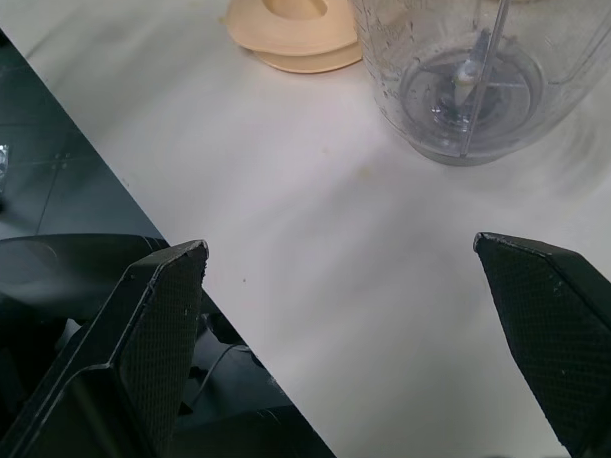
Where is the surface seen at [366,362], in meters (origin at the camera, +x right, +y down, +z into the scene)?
(0.029, 0.063, 0.186)

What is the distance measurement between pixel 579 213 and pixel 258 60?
0.726 feet

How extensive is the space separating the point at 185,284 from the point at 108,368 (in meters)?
0.03

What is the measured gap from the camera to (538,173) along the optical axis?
206 millimetres

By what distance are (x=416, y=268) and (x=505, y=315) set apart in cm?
11.1

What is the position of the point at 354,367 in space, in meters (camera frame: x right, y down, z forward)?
(0.023, 0.066, 0.187)

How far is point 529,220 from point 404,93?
0.289 ft

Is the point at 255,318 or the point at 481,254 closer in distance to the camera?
the point at 481,254

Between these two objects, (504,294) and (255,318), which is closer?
(504,294)

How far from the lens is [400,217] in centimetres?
21.2

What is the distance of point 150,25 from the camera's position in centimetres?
33.2

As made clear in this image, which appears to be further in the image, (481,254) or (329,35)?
(329,35)

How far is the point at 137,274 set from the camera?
0.234 feet

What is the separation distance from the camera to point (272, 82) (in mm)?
271

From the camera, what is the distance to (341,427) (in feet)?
0.59

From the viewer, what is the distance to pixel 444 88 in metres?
0.17

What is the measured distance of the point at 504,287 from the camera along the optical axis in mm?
88
